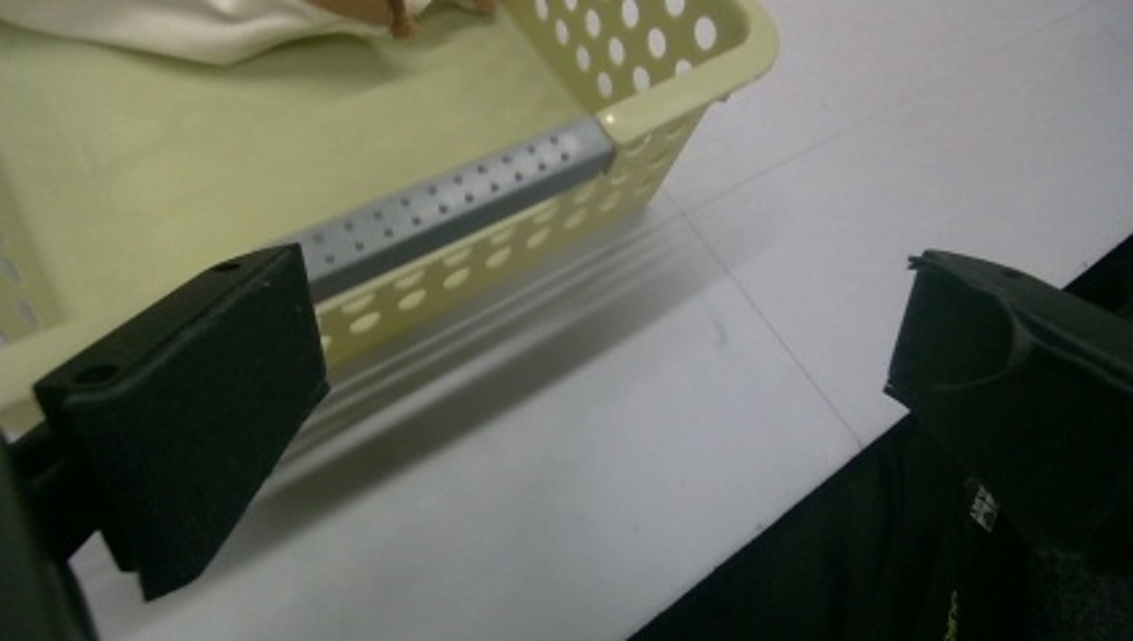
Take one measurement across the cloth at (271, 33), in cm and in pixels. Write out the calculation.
Real size ≈ 12.7 cm
Endpoints: (46, 33), (407, 33)
Size in the image = 407 - 46 = 361 px
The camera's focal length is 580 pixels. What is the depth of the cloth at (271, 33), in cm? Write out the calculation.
Depth = focal length × real size / size in the image = 580 × 12.7 / 361 = 20.4 cm
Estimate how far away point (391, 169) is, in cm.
21.4
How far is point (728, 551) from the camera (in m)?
0.18
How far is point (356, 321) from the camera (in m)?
0.16
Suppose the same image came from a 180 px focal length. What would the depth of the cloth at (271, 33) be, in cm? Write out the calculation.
Depth = focal length × real size / size in the image = 180 × 12.7 / 361 = 6.3 cm
